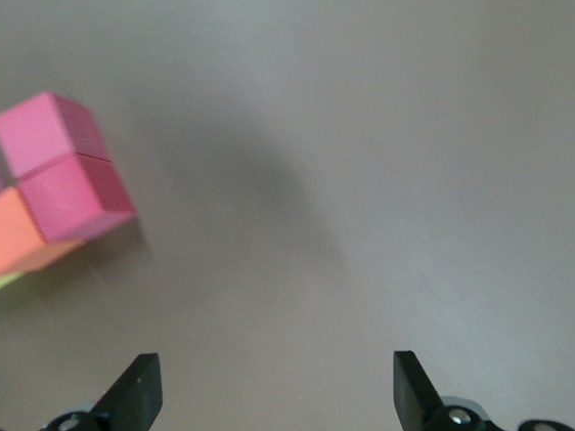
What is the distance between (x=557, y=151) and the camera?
0.35 meters

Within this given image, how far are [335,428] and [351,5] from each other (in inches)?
15.96

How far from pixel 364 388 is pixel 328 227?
15.6 centimetres

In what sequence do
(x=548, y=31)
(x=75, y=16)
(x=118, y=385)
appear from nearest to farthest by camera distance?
(x=118, y=385) < (x=548, y=31) < (x=75, y=16)

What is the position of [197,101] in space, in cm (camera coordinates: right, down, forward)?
(-8.8, -11.2, 39.4)

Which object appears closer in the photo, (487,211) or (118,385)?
(118,385)

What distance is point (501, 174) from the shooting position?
355mm

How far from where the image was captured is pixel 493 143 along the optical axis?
35.6 centimetres

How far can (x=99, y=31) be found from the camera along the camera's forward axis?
16.10 inches

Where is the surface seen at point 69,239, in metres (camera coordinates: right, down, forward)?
(-0.202, 0.022, 0.374)

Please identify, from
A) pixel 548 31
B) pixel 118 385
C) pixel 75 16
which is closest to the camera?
pixel 118 385

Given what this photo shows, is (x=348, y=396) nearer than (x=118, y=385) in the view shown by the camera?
No

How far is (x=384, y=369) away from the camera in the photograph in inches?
14.56

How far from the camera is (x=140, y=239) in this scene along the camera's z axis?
402 mm

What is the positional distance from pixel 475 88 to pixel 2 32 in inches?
19.03

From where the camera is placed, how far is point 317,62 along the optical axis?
37.9 cm

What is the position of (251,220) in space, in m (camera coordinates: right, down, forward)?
(-0.035, 0.005, 0.387)

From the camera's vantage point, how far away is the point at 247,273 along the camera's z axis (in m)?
0.39

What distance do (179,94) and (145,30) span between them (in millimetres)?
76

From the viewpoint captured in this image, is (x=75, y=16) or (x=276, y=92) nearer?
(x=276, y=92)

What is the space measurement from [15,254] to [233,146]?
0.696 feet

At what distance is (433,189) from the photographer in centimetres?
36.4

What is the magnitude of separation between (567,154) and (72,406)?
0.54 m
